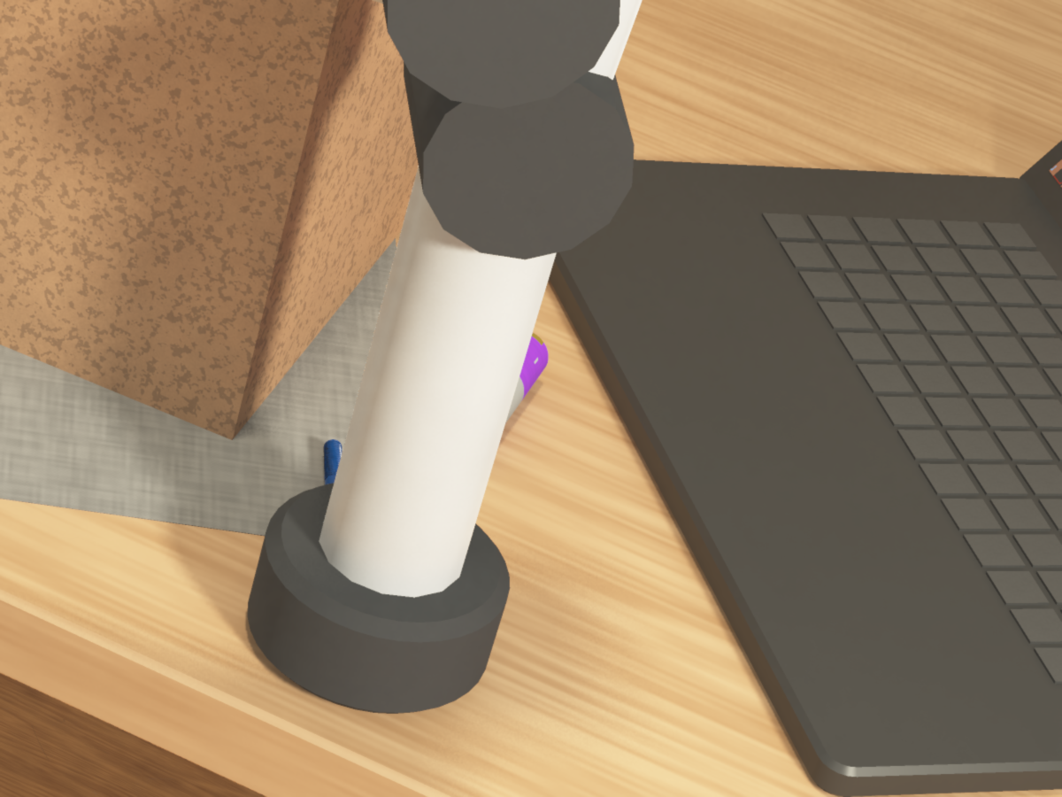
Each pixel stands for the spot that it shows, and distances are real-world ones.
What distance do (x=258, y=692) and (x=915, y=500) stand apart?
0.257m

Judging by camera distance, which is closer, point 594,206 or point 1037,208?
point 594,206

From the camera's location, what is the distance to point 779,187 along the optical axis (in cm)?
124.5

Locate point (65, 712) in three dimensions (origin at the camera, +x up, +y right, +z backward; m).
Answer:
(-0.191, -0.283, -1.992)

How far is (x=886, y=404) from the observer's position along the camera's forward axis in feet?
3.729

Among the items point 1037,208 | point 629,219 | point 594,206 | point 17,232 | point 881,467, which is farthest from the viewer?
point 1037,208

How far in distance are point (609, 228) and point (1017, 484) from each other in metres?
0.180

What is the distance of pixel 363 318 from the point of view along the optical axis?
1.123m

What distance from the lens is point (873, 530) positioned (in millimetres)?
1074

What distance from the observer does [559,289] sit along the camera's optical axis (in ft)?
3.809

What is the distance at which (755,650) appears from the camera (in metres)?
1.013

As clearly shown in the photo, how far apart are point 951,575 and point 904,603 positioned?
0.090 ft

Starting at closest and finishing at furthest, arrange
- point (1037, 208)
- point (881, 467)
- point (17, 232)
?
point (17, 232) → point (881, 467) → point (1037, 208)

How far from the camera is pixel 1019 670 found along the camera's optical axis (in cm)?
103.0

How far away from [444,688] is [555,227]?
0.526 feet

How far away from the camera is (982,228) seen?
1.258 m

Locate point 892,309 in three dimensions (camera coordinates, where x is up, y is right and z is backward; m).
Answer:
(0.032, 0.131, -1.190)

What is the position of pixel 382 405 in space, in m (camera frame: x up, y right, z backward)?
(-0.002, -0.041, -0.916)

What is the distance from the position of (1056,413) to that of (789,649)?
19.7 cm

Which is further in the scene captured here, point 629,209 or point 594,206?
point 629,209

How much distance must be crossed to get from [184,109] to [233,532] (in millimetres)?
130

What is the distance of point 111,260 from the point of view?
102.8 centimetres

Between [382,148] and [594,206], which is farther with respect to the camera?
[382,148]
